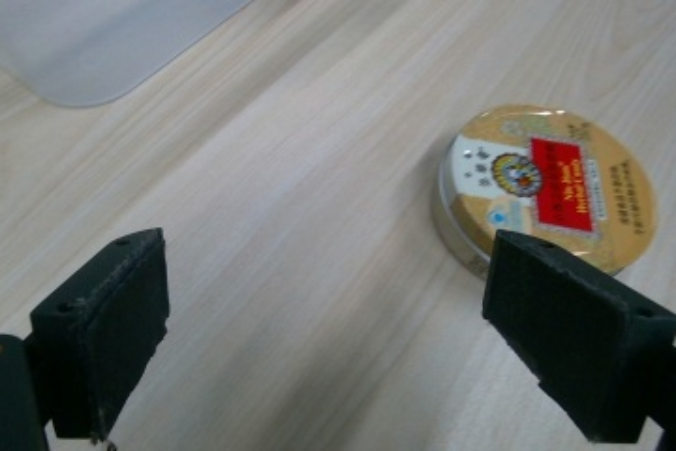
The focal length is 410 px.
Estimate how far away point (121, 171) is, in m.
0.165
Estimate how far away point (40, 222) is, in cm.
15.5
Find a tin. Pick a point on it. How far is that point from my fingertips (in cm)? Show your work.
Where the fingertips would meet: pixel (325, 252), depth ≈ 11.4 cm
Tin: pixel (545, 186), depth ≈ 13.9 cm
Ahead = object depth − fingertip depth = 13.9 − 11.4 = 2.5 cm
Right of the fingertips ≈ 7.8 cm
Down from the fingertips ≈ -2.1 cm
Total distance = √(ahead² + right² + down²) = √(2.5² + 7.8² + (-2.1)²) = 8.5 cm
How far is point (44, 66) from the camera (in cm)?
18.9
